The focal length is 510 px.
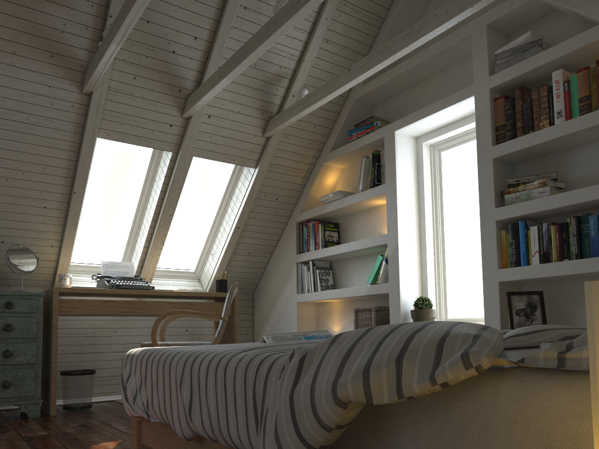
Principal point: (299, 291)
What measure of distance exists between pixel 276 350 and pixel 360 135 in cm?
282

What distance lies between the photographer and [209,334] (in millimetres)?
4437

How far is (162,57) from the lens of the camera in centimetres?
299

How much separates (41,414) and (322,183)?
2.56 meters

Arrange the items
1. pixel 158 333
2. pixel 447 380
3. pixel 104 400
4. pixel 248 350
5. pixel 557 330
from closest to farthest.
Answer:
pixel 447 380 < pixel 248 350 < pixel 557 330 < pixel 104 400 < pixel 158 333

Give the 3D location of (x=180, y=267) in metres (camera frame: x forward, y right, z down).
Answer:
(4.47, -1.03, -0.21)

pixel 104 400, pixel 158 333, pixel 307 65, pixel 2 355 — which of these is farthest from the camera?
pixel 158 333

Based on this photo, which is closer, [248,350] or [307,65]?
[248,350]

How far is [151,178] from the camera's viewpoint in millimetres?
3688

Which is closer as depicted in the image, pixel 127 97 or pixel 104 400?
pixel 127 97

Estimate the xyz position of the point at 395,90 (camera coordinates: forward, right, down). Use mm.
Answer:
(3514, 657, -1374)

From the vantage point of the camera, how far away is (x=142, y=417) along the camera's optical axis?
5.19 feet

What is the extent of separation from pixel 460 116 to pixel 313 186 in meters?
1.30

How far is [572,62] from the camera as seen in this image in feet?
8.15

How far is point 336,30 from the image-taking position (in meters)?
3.32

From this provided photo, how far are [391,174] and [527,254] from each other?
1.09 m

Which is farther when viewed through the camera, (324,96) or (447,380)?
(324,96)

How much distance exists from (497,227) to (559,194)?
35 centimetres

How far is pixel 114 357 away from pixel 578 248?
3.22m

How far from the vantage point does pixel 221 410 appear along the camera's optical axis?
107cm

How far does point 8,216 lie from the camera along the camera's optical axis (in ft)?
10.7

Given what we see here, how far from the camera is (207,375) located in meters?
1.14

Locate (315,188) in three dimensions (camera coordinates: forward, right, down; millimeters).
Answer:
(4051, 122, -810)
